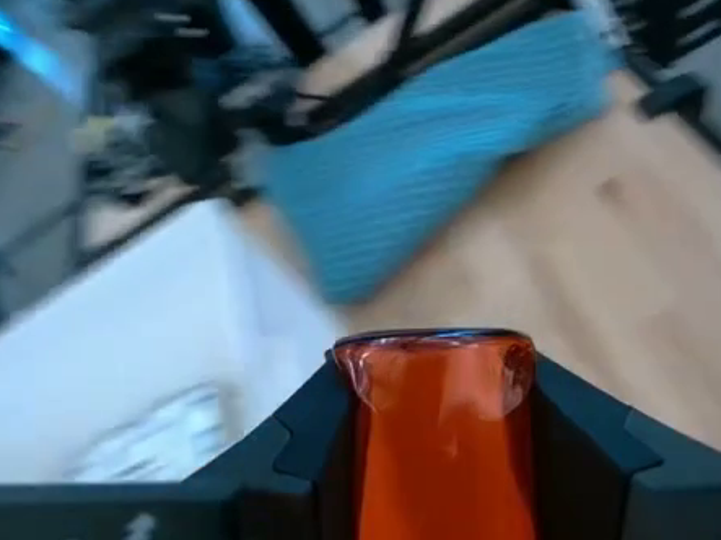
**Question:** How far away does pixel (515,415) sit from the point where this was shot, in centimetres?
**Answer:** About 8.0 cm from the camera.

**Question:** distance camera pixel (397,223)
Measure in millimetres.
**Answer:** Somewhere near 499 mm.

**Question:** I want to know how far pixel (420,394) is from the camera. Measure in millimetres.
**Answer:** 77 mm or so.

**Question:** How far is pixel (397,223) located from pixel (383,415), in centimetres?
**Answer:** My estimate is 42.7 cm.

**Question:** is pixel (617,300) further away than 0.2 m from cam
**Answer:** yep

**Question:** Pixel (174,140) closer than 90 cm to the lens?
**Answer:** yep

